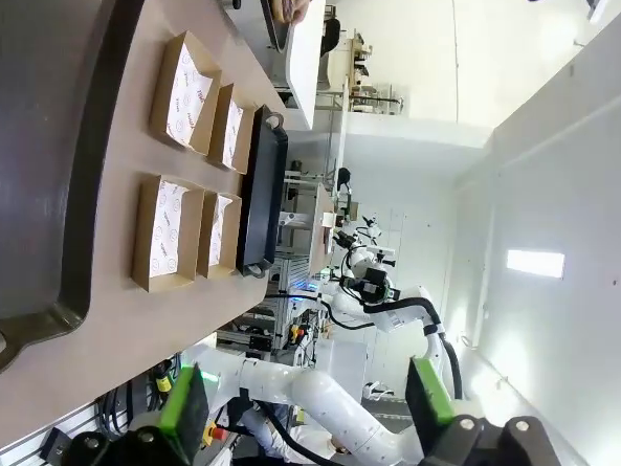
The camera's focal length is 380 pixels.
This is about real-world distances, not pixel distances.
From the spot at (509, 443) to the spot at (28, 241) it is 34 centimeters.
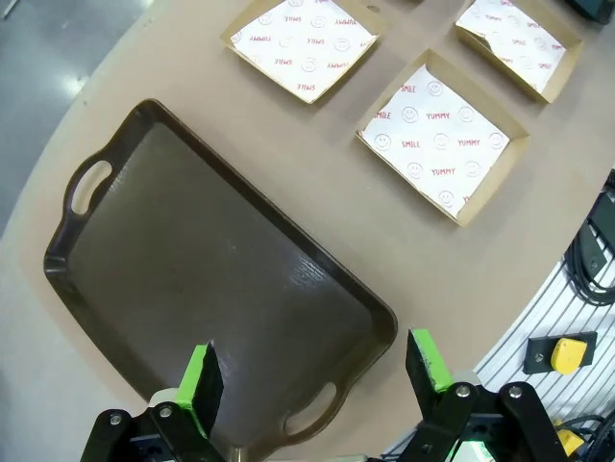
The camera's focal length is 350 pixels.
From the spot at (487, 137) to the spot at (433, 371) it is 32 centimeters.
